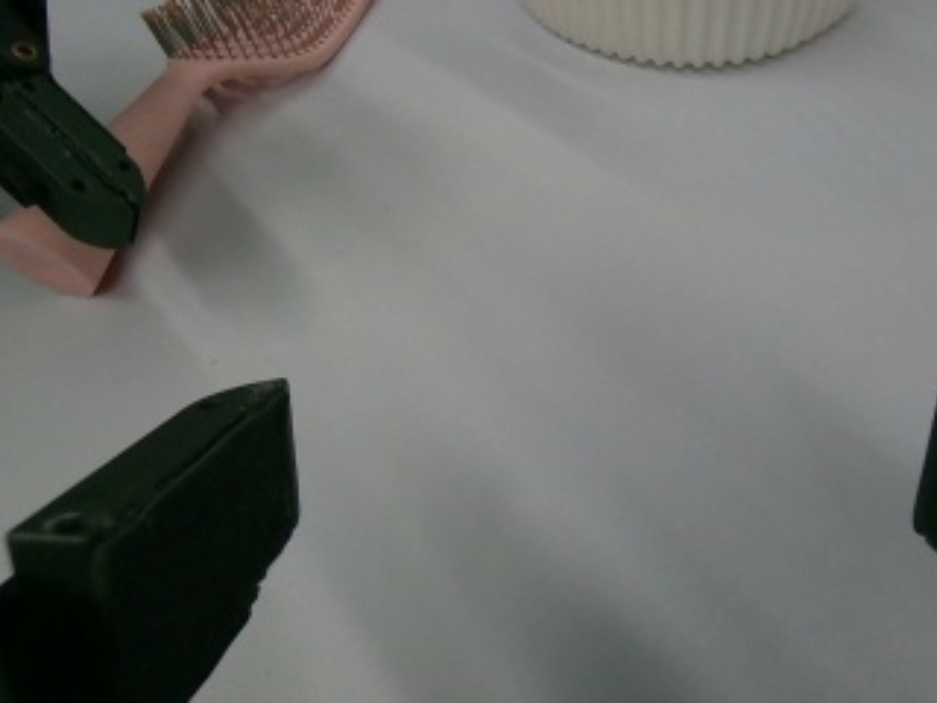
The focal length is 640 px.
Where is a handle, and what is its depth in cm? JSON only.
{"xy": [65, 265], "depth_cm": 19.7}
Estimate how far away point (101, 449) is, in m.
0.177
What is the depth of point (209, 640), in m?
0.068
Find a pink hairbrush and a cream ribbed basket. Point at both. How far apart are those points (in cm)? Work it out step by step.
Pink hairbrush: at (238, 42), depth ≈ 27.1 cm
Cream ribbed basket: at (680, 33), depth ≈ 22.4 cm
Gap across the image ≈ 18.0 cm
Depth gap = 27.1 − 22.4 = 4.7 cm
Total distance = √(gap across the image² + depth gap²) = √(18.0² + 4.7²) = 18.6 cm
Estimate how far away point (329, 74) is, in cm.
26.9
